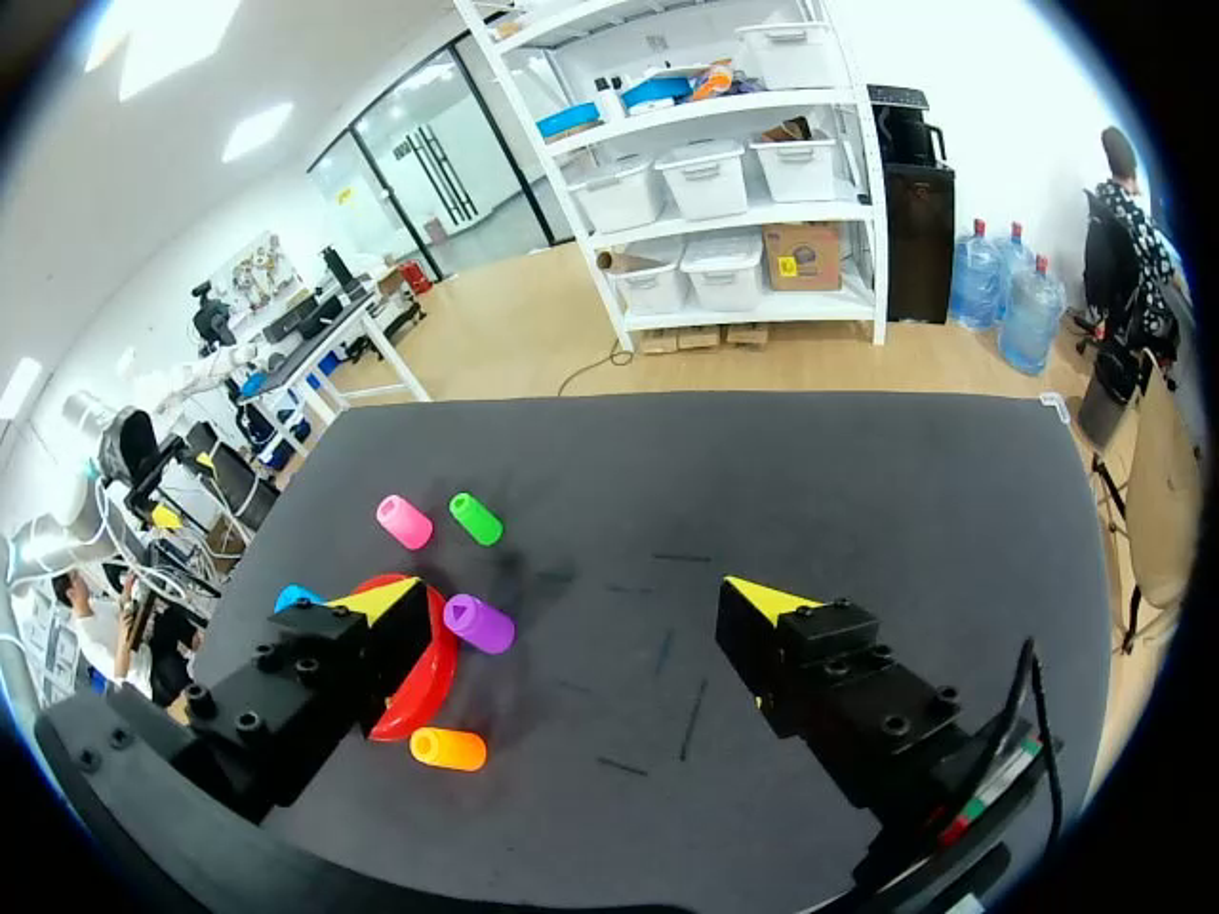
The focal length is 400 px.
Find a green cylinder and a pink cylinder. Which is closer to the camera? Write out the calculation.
Green cylinder: pixel (467, 509), depth ≈ 34.3 cm
Pink cylinder: pixel (404, 522), depth ≈ 38.2 cm
Depths: 34.3 < 38.2
Answer: green cylinder
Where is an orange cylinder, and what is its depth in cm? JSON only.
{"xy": [459, 751], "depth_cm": 21.1}
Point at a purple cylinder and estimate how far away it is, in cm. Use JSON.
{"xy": [471, 619], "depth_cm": 26.0}
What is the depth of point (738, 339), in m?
1.459
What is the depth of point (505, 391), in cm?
195.4
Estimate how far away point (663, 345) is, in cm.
162.2
